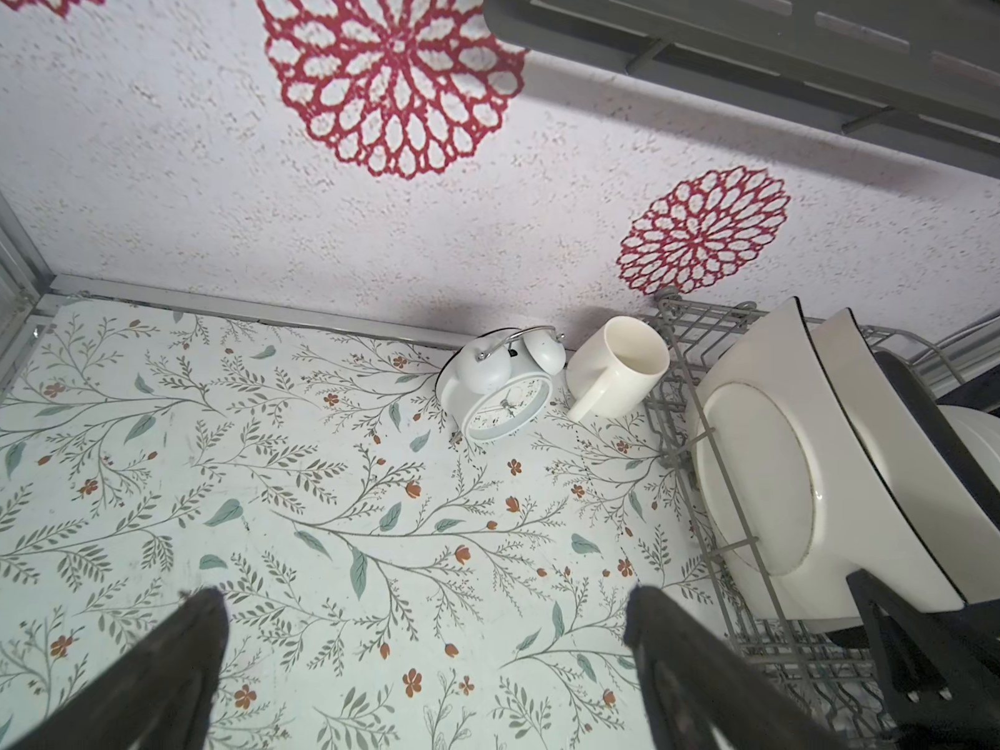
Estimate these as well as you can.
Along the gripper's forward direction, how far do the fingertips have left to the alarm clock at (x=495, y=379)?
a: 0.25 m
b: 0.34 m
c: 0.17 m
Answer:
a
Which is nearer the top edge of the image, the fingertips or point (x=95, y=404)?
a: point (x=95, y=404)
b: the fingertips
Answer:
a
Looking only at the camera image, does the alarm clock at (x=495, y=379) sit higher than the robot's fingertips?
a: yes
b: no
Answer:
a
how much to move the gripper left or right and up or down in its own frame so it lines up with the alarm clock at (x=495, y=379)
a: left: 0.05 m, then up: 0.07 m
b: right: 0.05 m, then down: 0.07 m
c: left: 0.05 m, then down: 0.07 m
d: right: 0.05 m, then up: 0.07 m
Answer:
b
